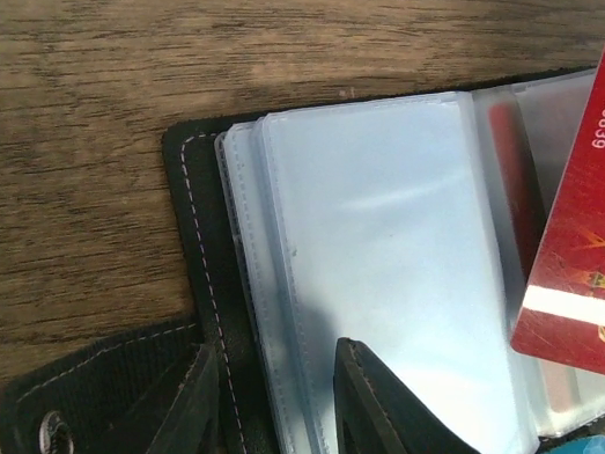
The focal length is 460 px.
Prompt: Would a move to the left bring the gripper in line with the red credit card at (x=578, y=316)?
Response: nope

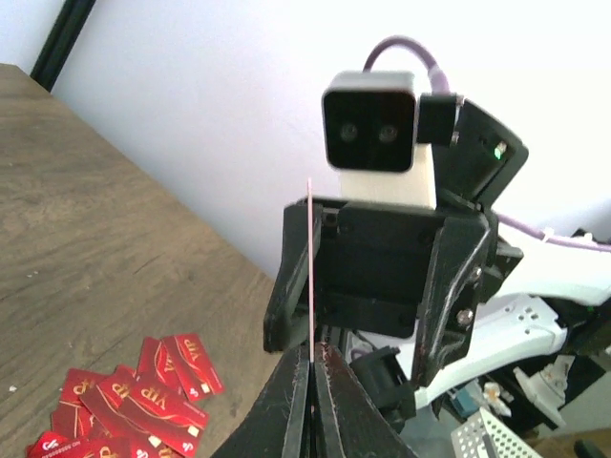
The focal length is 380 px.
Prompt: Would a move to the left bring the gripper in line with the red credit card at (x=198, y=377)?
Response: yep

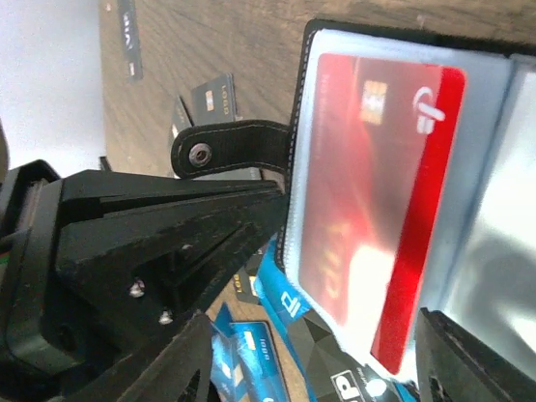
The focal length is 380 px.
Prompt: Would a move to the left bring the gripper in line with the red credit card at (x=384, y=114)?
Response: nope

